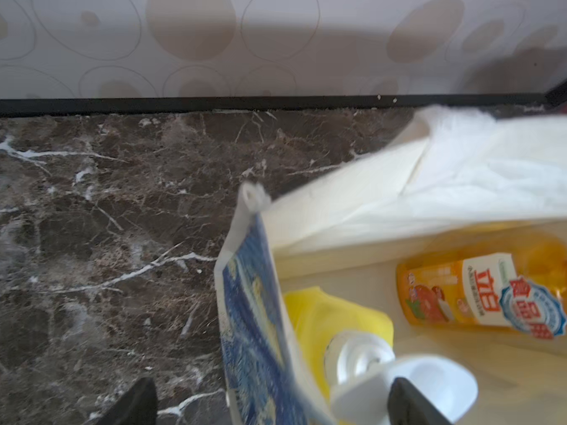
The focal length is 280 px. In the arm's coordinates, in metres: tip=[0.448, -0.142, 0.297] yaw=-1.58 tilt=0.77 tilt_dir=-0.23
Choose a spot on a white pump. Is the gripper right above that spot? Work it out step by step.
White pump: at (361, 396)
Spot straight below the gripper: (226, 338)
Offset right in the picture ~ 0.029 m
Offset up in the picture ~ -0.001 m
Picture right, in the arm's axes = (cos(yaw), sin(yaw)) = (cos(-1.58), sin(-1.58)) = (-0.009, -1.000)
Picture up, in the arm's axes = (-sin(yaw), cos(yaw)) = (1.000, -0.009)
Move = offset right * picture right + offset up * picture up = 0.029 * (-0.009, -1.000) + (-0.001) * (1.000, -0.009) = (-0.001, -0.029) m
New position = tip + move = (0.448, -0.142) + (-0.001, -0.029) = (0.447, -0.171) m
Distance to move = sqrt((-0.001)**2 + (-0.029)**2) = 0.029 m
Lined up (within 0.02 m)? 0.029 >= 0.02, so no
